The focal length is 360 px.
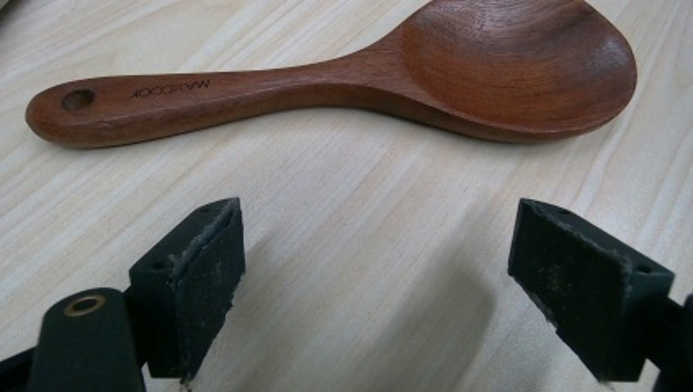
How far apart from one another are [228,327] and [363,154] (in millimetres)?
71

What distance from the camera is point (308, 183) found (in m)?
0.121

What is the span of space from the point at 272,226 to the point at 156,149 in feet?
0.165

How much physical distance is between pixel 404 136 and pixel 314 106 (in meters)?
0.035

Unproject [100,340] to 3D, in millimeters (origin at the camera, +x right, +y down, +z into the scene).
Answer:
(-37, 21, 52)

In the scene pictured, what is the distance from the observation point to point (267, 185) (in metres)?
0.119

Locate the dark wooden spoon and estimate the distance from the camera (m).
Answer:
(344, 77), 0.123 m

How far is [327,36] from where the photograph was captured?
150 mm

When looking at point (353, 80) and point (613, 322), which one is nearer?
point (613, 322)

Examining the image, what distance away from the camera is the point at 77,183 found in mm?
115

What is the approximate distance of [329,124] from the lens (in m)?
0.131

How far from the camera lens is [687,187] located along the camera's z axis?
0.129 m

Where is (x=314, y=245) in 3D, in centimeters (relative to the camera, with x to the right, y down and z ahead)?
(-1.0, 1.6, 11.2)

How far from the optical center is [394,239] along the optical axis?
4.50 inches

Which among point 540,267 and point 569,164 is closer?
point 540,267

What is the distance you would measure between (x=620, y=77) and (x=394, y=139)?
8.8 centimetres

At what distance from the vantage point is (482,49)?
5.67 inches

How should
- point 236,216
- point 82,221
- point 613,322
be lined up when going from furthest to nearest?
point 82,221
point 236,216
point 613,322
